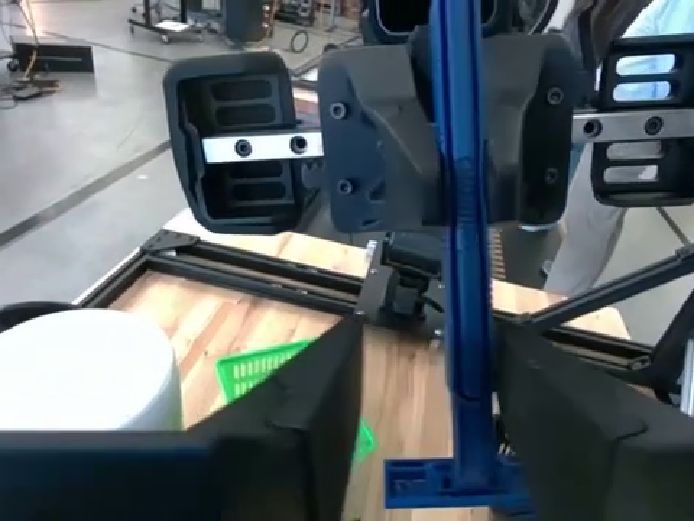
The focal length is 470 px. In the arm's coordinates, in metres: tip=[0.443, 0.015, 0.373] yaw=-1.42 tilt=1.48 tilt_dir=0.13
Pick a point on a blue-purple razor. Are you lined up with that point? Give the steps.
Blue-purple razor: pixel (459, 291)
Going straight down, the gripper lands at: (429, 346)
Offset right in the picture ≈ 0.003 m
Offset up in the picture ≈ -0.001 m
Picture right, in the arm's axes = (cos(yaw), sin(yaw)) = (cos(-1.42), sin(-1.42)) = (0.150, -0.989)
Picture up, in the arm's axes = (-sin(yaw), cos(yaw)) = (0.989, 0.150)
Move = offset right * picture right + offset up * picture up = 0.003 * (0.150, -0.989) + (-0.001) * (0.989, 0.150) = (-0.001, -0.003) m
Target = tip + move = (0.443, 0.015) + (-0.001, -0.003) = (0.442, 0.012) m
Distance to move = sqrt((-0.001)^2 + (-0.003)^2) = 0.003 m
Lined up (within 0.02 m)? 0.003 < 0.02, so yes
